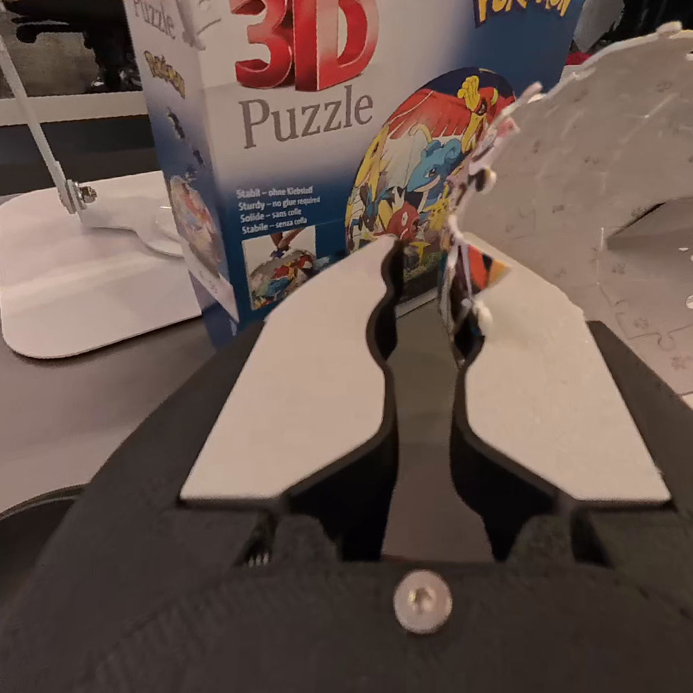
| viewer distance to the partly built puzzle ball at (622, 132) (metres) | 0.123 |
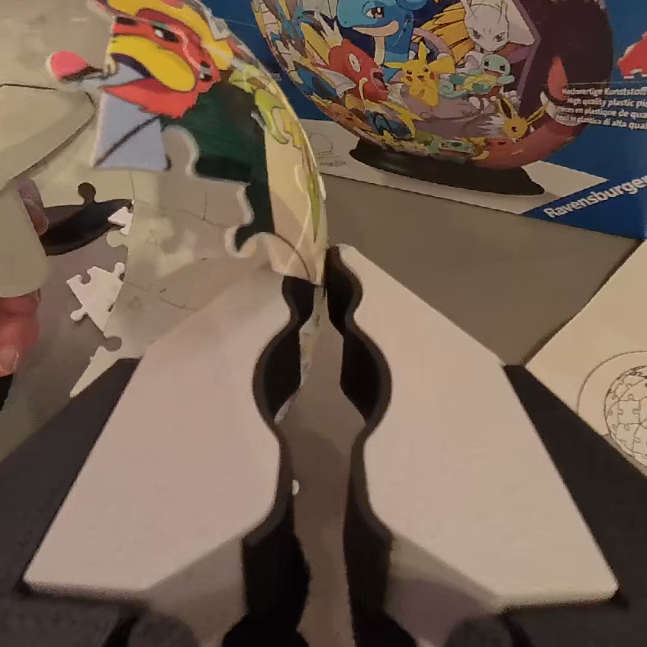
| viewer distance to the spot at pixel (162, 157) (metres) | 0.088 |
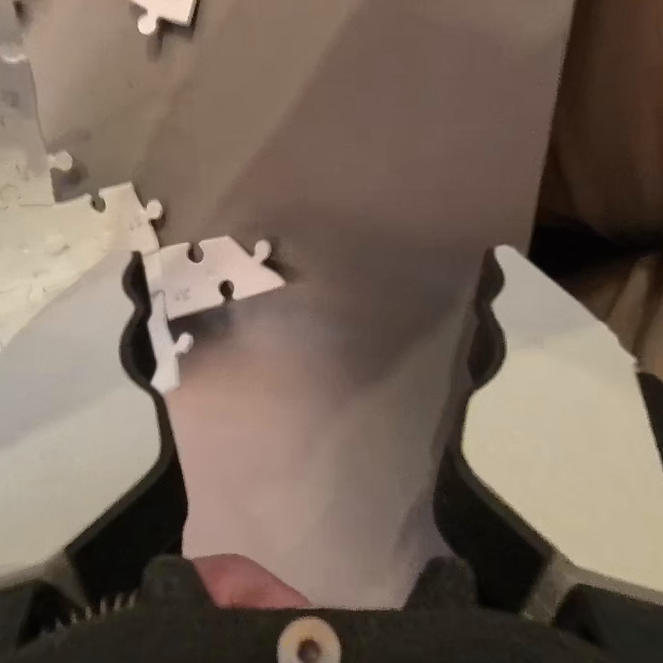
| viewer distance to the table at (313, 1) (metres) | 0.140 |
